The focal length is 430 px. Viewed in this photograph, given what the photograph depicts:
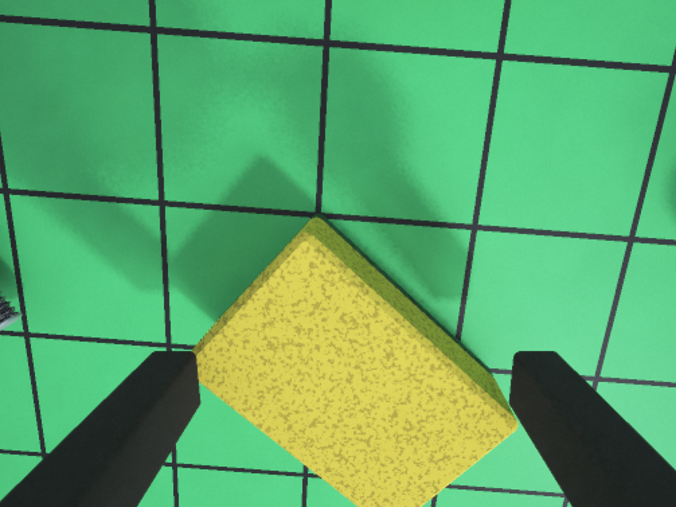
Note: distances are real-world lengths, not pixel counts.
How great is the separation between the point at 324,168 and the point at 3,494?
7.81 inches

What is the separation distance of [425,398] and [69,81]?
15.3 cm

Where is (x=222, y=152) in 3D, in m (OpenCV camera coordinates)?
(-0.039, -0.034, 0.149)

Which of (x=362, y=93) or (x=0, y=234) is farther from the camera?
(x=0, y=234)

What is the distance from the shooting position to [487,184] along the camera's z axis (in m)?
0.145

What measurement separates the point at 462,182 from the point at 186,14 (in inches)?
4.08

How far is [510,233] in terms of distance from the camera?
0.487 ft

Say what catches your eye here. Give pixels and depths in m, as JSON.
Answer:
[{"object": "sponge", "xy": [354, 377], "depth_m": 0.128}]

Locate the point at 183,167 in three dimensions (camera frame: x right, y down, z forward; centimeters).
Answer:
(-5.3, -2.9, 15.1)

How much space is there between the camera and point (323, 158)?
0.147 meters

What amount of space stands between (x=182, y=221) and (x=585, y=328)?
0.152 m

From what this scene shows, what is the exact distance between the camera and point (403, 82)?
0.139m

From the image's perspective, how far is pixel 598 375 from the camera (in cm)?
16.0

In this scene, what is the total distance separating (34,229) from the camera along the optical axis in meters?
0.161

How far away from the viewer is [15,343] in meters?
0.173

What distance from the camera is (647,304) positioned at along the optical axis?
151 millimetres
